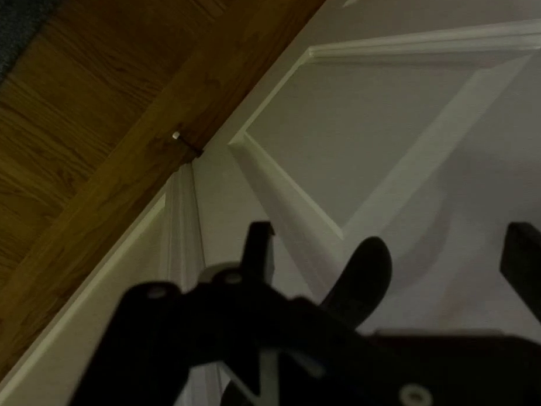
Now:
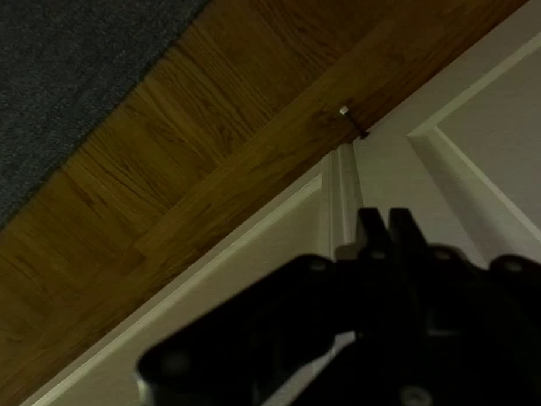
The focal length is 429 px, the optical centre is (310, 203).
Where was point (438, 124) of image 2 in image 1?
[247, 130]
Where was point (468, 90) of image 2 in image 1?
[266, 99]
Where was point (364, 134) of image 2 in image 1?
[199, 153]
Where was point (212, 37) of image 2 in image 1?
[31, 87]
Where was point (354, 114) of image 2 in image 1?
[186, 137]
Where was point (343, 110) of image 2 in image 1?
[175, 135]
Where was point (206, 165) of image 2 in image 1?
[51, 210]
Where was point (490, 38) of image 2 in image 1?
[282, 57]
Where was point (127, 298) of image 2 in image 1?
out of view
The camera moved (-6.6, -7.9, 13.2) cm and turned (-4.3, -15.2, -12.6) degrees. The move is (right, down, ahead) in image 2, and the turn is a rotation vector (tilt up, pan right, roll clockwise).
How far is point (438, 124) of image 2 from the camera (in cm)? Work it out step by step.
In image 1: (247, 130)
Lens distortion: small
Corrected for the turn = (247, 130) rotated by (4.3, 15.2, 12.6) degrees = (382, 97)
Shift in x = 382 - 438 = -56 px
Pixels from centre = 382 - 310 = 72 px
Depth = (focal length * move right - pixels from centre * move ahead) / shift = (429 * (-6.6) - 72 * 13.2) / (-56) = (-2831.4 - 950.4) / (-56) = -3781.8 / (-56) = 67.5 cm
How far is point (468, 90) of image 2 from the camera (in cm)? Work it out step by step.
In image 1: (266, 99)
Lens distortion: small
Corrected for the turn = (266, 99) rotated by (4.3, 15.2, 12.6) degrees = (409, 68)
Shift in x = 409 - 468 = -59 px
Pixels from centre = 409 - 310 = 99 px
Depth = (focal length * move right - pixels from centre * move ahead) / shift = (429 * (-6.6) - 99 * 13.2) / (-59) = (-2831.4 - 1306.8) / (-59) = -4138.2 / (-59) = 70.1 cm
